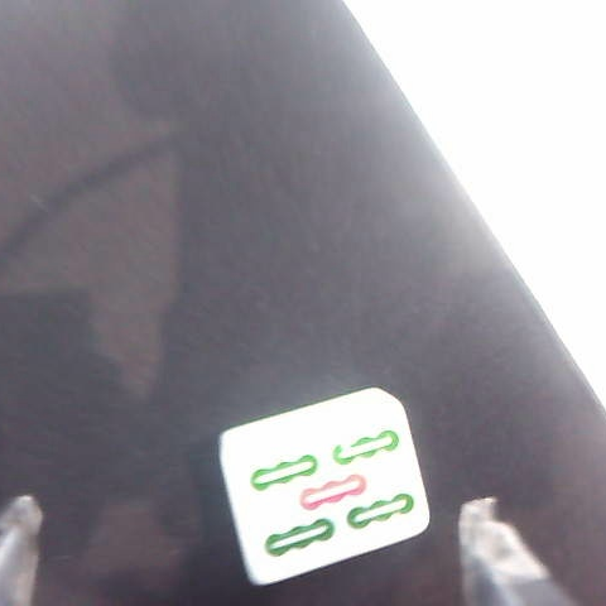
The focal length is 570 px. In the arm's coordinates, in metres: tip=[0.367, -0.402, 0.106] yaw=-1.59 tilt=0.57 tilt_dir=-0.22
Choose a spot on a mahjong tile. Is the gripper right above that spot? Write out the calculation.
Mahjong tile: pixel (322, 476)
Going straight down, the gripper lands at: (239, 476)
Offset right in the image ≈ 0.019 m
Offset up in the image ≈ 0.000 m
Image right, in the arm's axes = (cos(yaw), sin(yaw)) = (cos(-1.59), sin(-1.59)) = (-0.019, -1.000)
Image up, in the arm's axes = (-sin(yaw), cos(yaw)) = (1.000, -0.019)
Move = offset right × image right + offset up × image up = 0.019 × (-0.019, -1.000) + 0.000 × (1.000, -0.019) = (0.000, -0.019) m
Target = tip + move = (0.367, -0.402) + (0.000, -0.019) = (0.367, -0.421) m
Distance to move = √(0.000² + (-0.019)²) = 0.019 m
Lined up (within 0.02 m)? 0.019 < 0.02, so yes
